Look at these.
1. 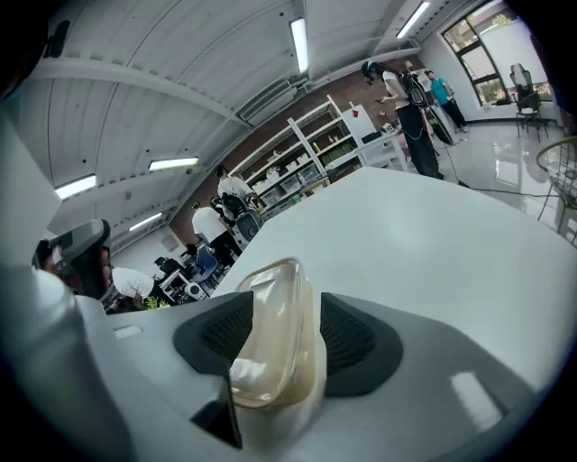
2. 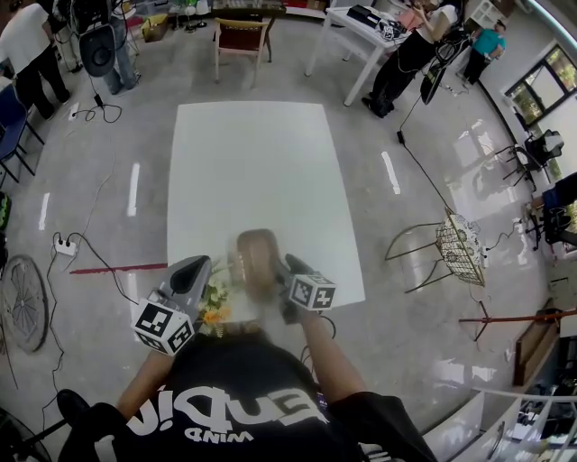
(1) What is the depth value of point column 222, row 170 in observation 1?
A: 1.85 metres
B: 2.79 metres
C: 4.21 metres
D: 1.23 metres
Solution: A
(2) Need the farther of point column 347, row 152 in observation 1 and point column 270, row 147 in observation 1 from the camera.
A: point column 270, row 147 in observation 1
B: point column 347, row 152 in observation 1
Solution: A
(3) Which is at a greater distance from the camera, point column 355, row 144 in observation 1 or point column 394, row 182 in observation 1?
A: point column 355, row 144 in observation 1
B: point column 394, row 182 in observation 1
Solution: A
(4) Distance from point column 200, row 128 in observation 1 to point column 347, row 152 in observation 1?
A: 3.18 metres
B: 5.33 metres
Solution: A
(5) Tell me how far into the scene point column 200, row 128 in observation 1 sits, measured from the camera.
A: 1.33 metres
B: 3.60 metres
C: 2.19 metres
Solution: C
